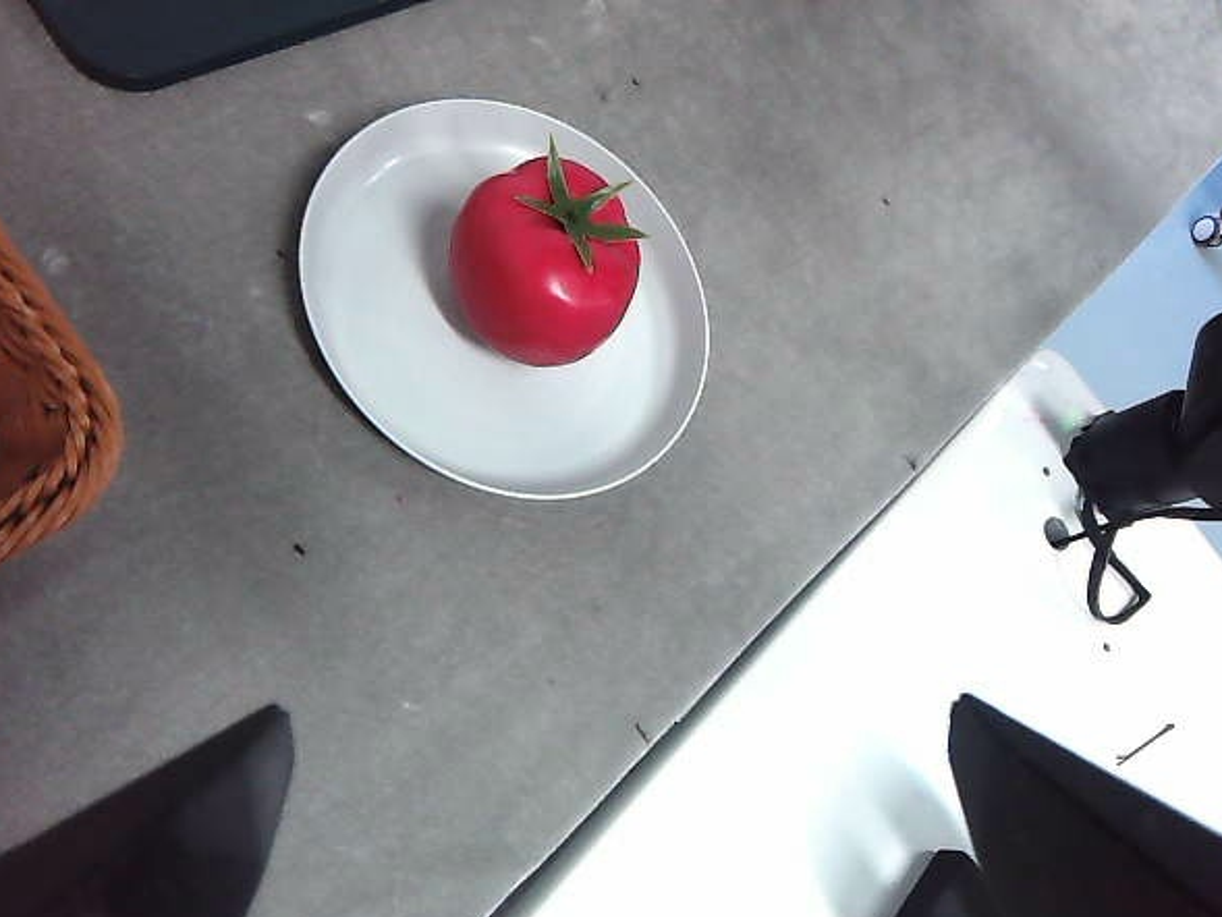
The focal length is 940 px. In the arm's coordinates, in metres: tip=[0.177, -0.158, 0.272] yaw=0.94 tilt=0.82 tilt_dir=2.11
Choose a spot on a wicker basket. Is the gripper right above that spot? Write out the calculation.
Wicker basket: pixel (9, 395)
Spot straight below the gripper: (355, 821)
Offset right in the image: about -0.124 m
Offset up in the image: about 0.121 m
Image right, in the arm's axes = (cos(yaw), sin(yaw)) = (cos(0.94), sin(0.94)) = (0.590, 0.808)
Image up, in the arm's axes = (-sin(yaw), cos(yaw)) = (-0.808, 0.590)
Move = offset right * image right + offset up * image up = -0.124 * (0.590, 0.808) + 0.121 * (-0.808, 0.590) = (-0.171, -0.029) m
Target = tip + move = (0.177, -0.158) + (-0.171, -0.029) = (0.006, -0.187) m
Length of the move = sqrt((-0.171)^2 + (-0.029)^2) = 0.173 m
Lined up (within 0.02 m)? 0.173 >= 0.02, so no
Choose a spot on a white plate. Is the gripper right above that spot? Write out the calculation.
White plate: pixel (409, 374)
Spot straight below the gripper: (355, 821)
Offset right in the image: about 0.002 m
Offset up in the image: about 0.176 m
Image right, in the arm's axes = (cos(yaw), sin(yaw)) = (cos(0.94), sin(0.94)) = (0.590, 0.808)
Image up, in the arm's axes = (-sin(yaw), cos(yaw)) = (-0.808, 0.590)
Move = offset right * image right + offset up * image up = 0.002 * (0.590, 0.808) + 0.176 * (-0.808, 0.590) = (-0.141, 0.105) m
Target = tip + move = (0.177, -0.158) + (-0.141, 0.105) = (0.036, -0.053) m
Length of the move = sqrt((-0.141)^2 + 0.105^2) = 0.176 m
Lined up (within 0.02 m)? 0.176 >= 0.02, so no
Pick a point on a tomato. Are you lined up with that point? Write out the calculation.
Tomato: pixel (544, 264)
Spot straight below the gripper: (355, 821)
Offset right in the image: about 0.040 m
Offset up in the image: about 0.200 m
Image right, in the arm's axes = (cos(yaw), sin(yaw)) = (cos(0.94), sin(0.94)) = (0.590, 0.808)
Image up, in the arm's axes = (-sin(yaw), cos(yaw)) = (-0.808, 0.590)
Move = offset right * image right + offset up * image up = 0.040 * (0.590, 0.808) + 0.200 * (-0.808, 0.590) = (-0.138, 0.150) m
Target = tip + move = (0.177, -0.158) + (-0.138, 0.150) = (0.039, -0.008) m
Length of the move = sqrt((-0.138)^2 + 0.150^2) = 0.204 m
Lined up (within 0.02 m)? 0.204 >= 0.02, so no
